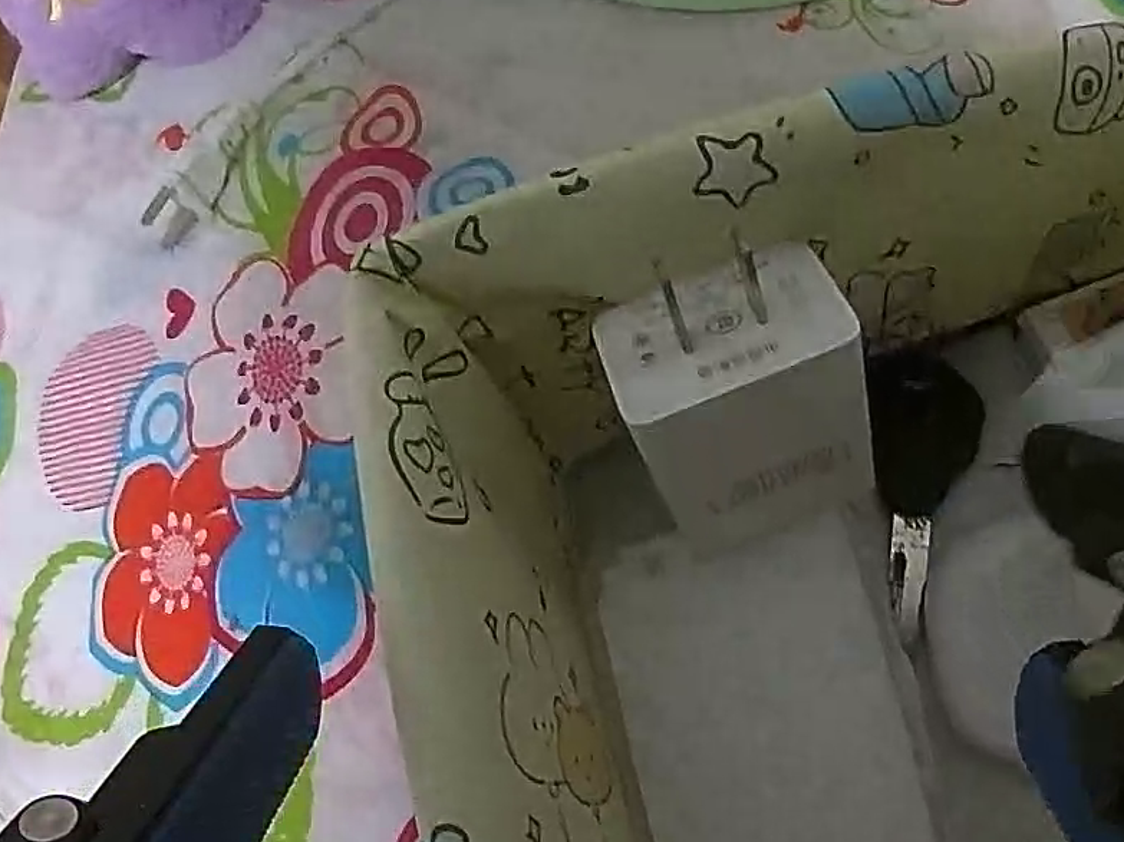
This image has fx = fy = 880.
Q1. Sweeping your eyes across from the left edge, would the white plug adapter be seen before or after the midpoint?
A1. After

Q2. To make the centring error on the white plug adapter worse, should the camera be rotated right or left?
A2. Left

